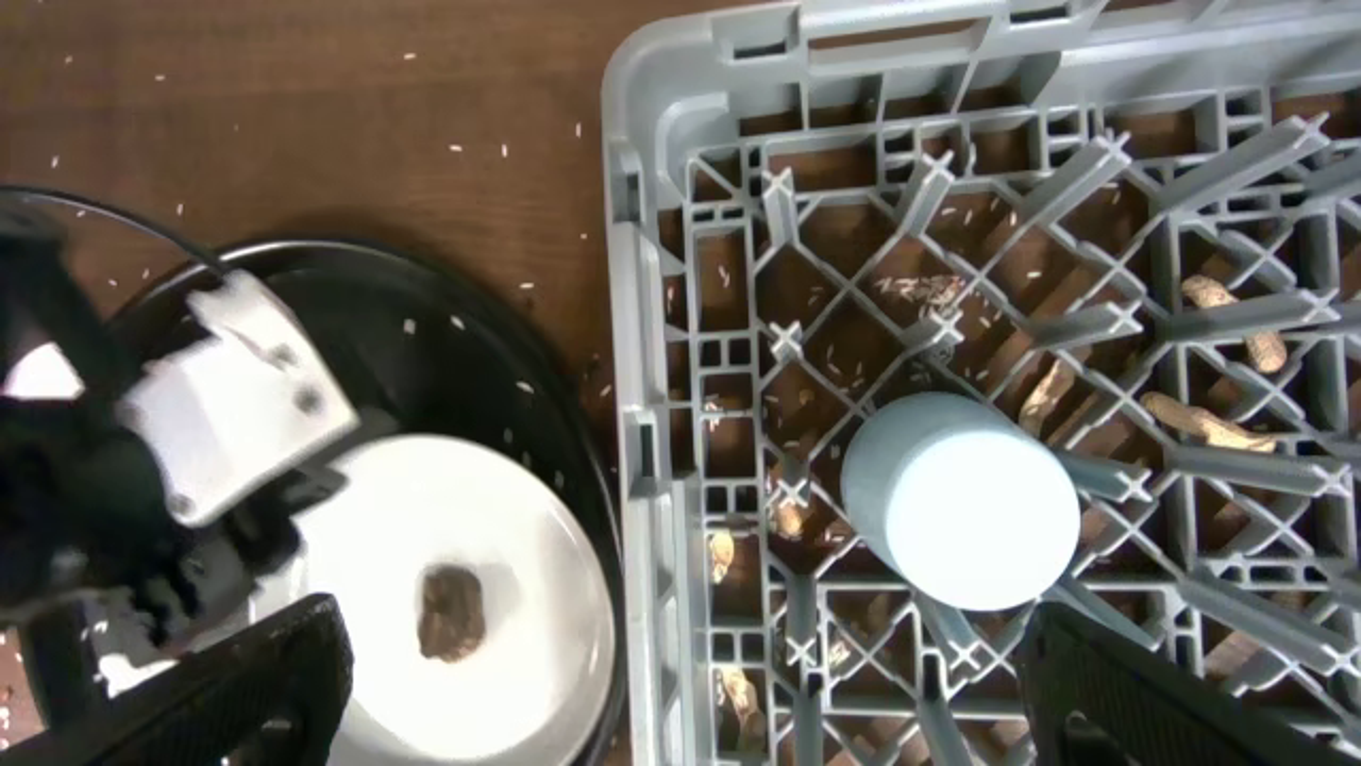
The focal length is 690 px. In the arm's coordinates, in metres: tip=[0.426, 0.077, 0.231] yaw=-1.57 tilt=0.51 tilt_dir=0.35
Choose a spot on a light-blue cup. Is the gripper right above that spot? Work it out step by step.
Light-blue cup: pixel (958, 488)
Going straight down, the gripper lands at: (767, 481)
Offset right in the image ~ 0.063 m
Offset up in the image ~ 0.009 m
Image right, in the arm's axes = (cos(yaw), sin(yaw)) = (cos(-1.57), sin(-1.57)) = (0.001, -1.000)
Image up, in the arm's axes = (-sin(yaw), cos(yaw)) = (1.000, 0.001)
Move = offset right * image right + offset up * image up = 0.063 * (0.001, -1.000) + 0.009 * (1.000, 0.001) = (0.009, -0.063) m
Goal = tip + move = (0.426, 0.077) + (0.009, -0.063) = (0.435, 0.014) m
Length of the move = sqrt(0.009**2 + (-0.063)**2) = 0.064 m
Lined up (within 0.02 m)? 0.064 >= 0.02, so no
